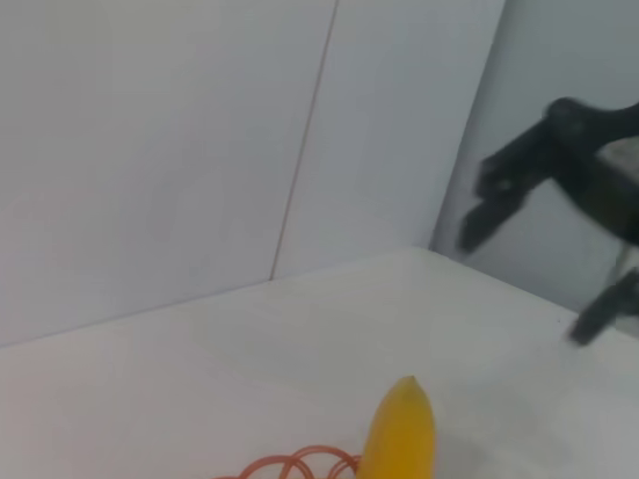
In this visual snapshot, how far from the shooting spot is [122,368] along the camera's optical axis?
1.664 ft

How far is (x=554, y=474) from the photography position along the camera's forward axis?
1.685 ft

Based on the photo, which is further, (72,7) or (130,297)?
(130,297)

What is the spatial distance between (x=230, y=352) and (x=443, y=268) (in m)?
0.44

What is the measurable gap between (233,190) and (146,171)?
0.11 metres

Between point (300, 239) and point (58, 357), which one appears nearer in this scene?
point (58, 357)

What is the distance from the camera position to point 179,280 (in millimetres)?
622

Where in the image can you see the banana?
(393, 457)

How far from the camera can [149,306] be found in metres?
0.60

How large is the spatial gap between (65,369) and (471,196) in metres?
0.67

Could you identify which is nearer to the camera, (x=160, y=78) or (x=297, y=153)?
(x=160, y=78)

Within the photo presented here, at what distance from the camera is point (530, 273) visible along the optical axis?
97.5cm

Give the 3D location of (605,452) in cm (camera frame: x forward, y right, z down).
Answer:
(56.6, 22.7, 17.0)

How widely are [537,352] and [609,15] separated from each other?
432 mm

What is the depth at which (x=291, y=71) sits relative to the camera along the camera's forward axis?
0.63m

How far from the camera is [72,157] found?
18.85 inches

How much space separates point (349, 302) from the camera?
0.74 metres

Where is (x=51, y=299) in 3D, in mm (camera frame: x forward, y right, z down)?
(515, -195, 44)
